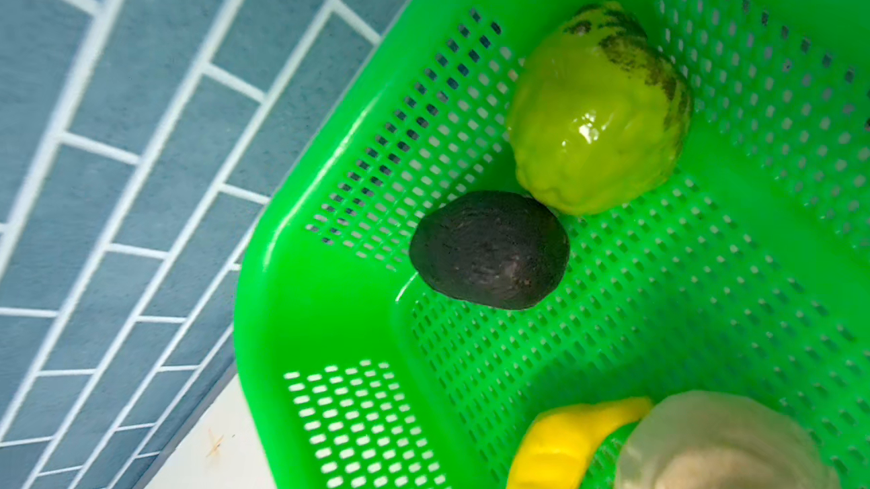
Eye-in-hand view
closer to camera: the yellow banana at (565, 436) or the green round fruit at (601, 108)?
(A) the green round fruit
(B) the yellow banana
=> A
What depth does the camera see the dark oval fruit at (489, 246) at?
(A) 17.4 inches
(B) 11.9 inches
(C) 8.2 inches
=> C
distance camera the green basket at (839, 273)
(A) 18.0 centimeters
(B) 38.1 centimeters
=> A
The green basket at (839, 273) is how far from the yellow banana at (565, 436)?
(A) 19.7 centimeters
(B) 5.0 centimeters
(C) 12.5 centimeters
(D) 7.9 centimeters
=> C
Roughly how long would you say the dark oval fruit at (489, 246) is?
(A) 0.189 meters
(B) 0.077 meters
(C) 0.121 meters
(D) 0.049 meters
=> B
